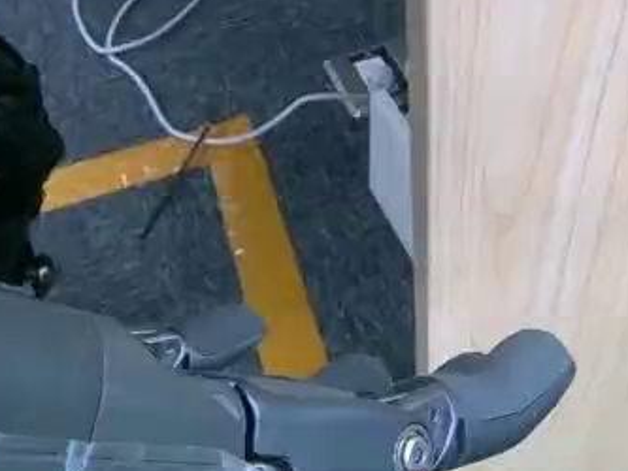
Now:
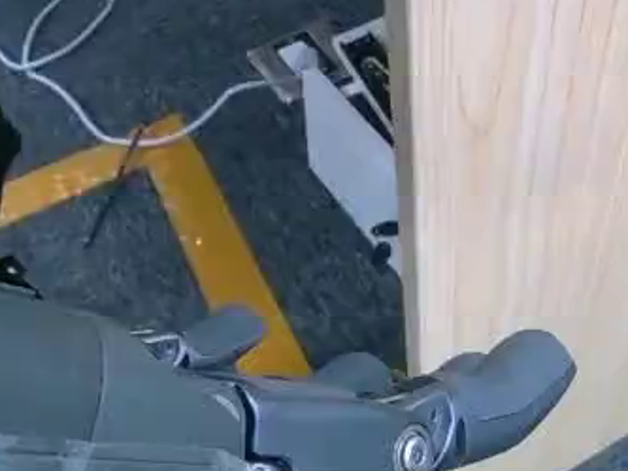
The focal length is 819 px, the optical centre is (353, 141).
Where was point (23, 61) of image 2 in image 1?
[107, 45]
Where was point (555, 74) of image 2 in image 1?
[597, 170]
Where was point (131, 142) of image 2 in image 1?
[196, 138]
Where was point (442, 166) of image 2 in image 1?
[462, 252]
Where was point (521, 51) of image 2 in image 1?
[559, 145]
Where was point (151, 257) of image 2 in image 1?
[200, 257]
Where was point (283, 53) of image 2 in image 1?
[360, 67]
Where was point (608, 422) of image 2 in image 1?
out of view
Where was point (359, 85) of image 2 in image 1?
hidden
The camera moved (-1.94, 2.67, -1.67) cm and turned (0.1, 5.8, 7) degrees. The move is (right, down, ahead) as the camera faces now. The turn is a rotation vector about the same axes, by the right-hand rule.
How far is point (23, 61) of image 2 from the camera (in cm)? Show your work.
Match in image 1: (107, 45)
Lens distortion: small
Without the rotation = (107, 45) rotated by (-0.1, -5.8, -7) degrees = (3, 80)
Shift in x = 3 - 23 = -20 px
Pixels from centre = 3 - 353 = -350 px
Depth = (focal length × move right - pixels from centre × move ahead) / shift = (819 × (-1.94) - (-350) × (-1.67)) / (-20) = (-1588.86 - 584.5) / (-20) = -2173.36 / (-20) = 108.7 cm
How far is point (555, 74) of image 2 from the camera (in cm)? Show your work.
Match in image 1: (597, 170)
Lens distortion: small
Without the rotation = (597, 170) rotated by (-0.1, -5.8, -7) degrees = (511, 146)
Shift in y = 146 - 74 = 72 px
Pixels from centre = 146 - 141 = 5 px
Depth = (focal length × move down - pixels from centre × move ahead) / shift = (819 × 2.67 - 5 × (-1.67)) / 72 = (2186.73 - (-8.35)) / 72 = 2195.08 / 72 = 30.5 cm
